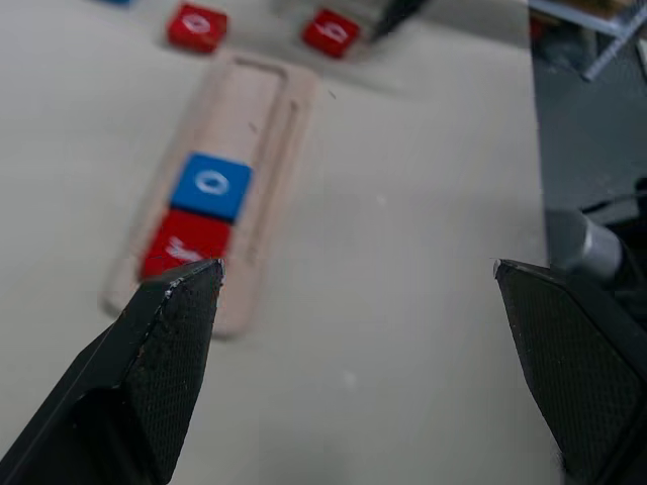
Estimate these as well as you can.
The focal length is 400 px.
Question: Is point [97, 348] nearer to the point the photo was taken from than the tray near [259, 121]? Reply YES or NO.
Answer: YES

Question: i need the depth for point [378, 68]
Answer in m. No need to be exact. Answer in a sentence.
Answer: Point [378, 68] is at a depth of 0.26 meters.

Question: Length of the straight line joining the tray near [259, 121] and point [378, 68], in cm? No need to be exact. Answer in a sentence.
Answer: In the real scene, the tray near [259, 121] and point [378, 68] are separated by 9 centimeters, point to point.

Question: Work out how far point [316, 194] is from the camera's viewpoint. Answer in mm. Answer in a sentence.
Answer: From the viewpoint of this photo, point [316, 194] is 203 millimeters away.

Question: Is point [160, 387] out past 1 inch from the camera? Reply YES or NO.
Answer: YES

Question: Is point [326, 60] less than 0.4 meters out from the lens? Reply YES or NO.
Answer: YES

